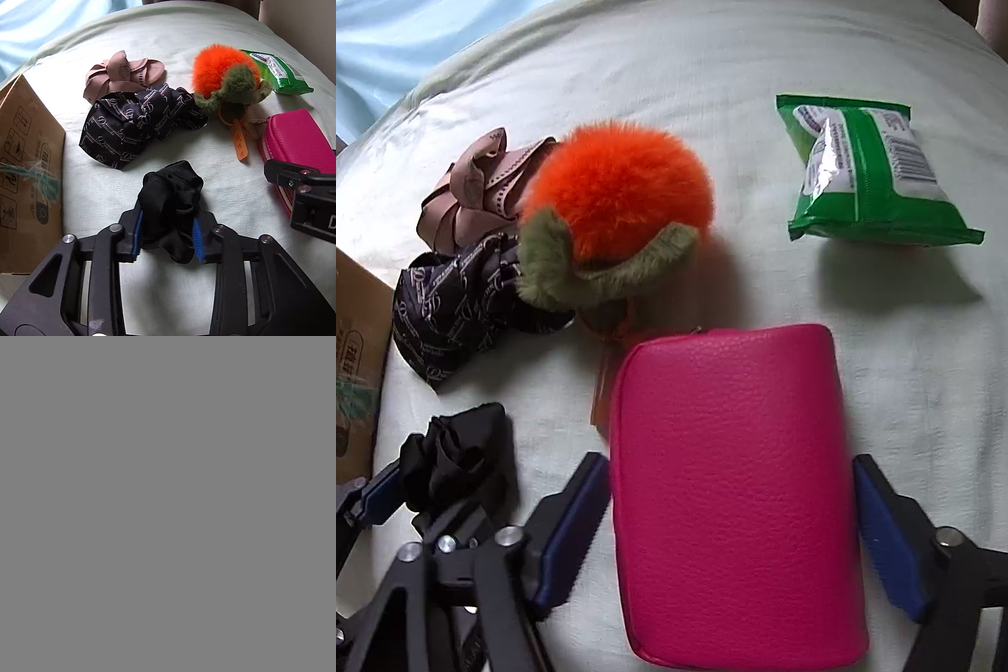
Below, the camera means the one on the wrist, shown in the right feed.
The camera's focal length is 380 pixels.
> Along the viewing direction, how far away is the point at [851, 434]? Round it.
4 inches
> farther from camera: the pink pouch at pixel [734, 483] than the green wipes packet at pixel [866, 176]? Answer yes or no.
no
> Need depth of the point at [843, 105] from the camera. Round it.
6 inches
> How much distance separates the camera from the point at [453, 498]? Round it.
5 inches
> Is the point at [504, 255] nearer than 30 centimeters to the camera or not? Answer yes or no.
yes
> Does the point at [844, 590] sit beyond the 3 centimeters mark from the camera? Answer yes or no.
yes
